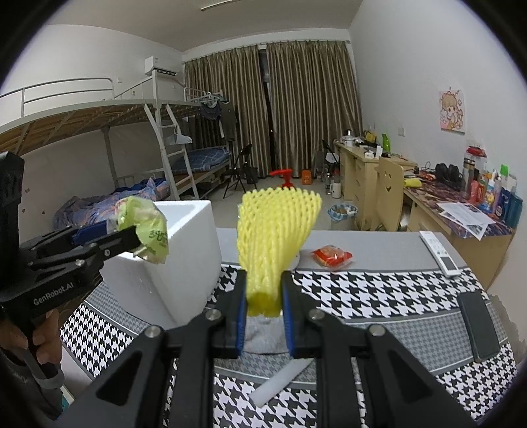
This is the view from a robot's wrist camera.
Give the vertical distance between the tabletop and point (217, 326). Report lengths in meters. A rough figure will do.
Its height is 0.21 meters.
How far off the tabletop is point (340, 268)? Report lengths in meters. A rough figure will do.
It's 0.00 meters up.
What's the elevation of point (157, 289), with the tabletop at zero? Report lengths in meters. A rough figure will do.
It's 0.11 meters up.
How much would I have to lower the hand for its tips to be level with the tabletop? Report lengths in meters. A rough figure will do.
I'd estimate 0.18 meters.
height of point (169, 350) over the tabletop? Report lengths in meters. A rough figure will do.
Its height is 0.21 meters.
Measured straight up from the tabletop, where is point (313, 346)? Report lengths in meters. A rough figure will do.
Its height is 0.21 meters.
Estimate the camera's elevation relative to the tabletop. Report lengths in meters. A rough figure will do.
It's 0.28 meters up.
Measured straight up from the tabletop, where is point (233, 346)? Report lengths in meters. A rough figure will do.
It's 0.21 meters up.
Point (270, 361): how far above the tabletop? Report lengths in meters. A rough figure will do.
It's 0.00 meters up.
